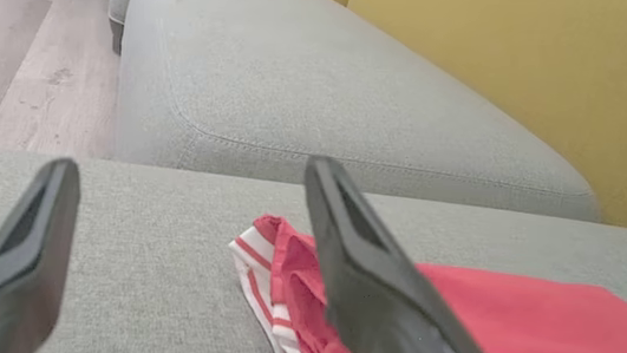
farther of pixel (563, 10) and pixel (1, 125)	pixel (1, 125)
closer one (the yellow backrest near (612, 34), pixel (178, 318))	pixel (178, 318)
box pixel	not in frame
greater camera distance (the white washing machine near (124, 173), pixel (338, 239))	no white washing machine in this image
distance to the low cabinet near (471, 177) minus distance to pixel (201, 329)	no low cabinet visible
